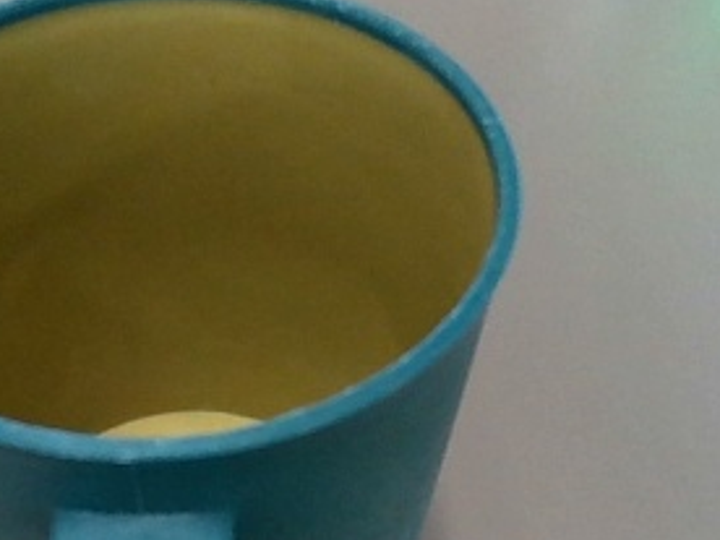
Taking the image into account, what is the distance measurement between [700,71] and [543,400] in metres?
0.229

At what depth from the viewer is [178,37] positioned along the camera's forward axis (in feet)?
0.467

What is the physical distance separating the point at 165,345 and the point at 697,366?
173 mm

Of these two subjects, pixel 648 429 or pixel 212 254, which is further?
pixel 648 429

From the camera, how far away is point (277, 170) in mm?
154

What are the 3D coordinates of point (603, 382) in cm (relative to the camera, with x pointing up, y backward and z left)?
(-3.1, -27.9, -6.5)

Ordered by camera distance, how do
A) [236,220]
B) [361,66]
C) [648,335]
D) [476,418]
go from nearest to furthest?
[361,66] → [236,220] → [476,418] → [648,335]

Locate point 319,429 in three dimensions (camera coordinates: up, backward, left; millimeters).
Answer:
(-15, -96, 4)

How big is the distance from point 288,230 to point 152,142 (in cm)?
2.5

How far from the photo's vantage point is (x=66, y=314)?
16.4cm

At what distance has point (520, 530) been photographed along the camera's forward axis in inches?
9.11

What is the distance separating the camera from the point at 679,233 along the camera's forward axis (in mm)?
346

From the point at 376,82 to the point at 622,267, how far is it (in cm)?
20.0

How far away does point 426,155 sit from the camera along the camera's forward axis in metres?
0.139

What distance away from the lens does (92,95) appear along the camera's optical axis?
0.472 feet

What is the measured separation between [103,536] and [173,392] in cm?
9.6

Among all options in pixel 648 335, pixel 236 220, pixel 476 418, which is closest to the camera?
pixel 236 220

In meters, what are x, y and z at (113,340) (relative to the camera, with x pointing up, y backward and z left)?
(-0.012, -0.174, 0.043)

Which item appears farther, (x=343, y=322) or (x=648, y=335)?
(x=648, y=335)

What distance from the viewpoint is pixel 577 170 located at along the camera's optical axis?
361mm

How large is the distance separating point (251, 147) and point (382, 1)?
0.961 feet

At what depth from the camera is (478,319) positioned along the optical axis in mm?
112

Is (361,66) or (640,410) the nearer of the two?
(361,66)
